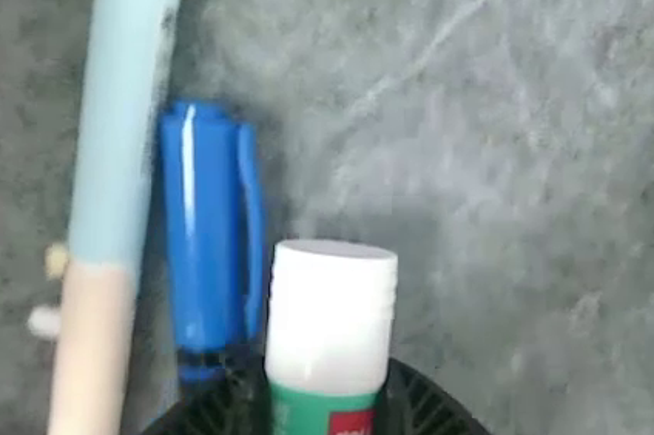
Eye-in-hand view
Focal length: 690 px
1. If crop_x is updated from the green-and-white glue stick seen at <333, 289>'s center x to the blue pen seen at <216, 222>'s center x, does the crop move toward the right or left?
Left.
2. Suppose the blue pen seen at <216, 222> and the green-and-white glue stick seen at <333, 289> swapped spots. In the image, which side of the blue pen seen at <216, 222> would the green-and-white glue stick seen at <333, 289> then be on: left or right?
Left.
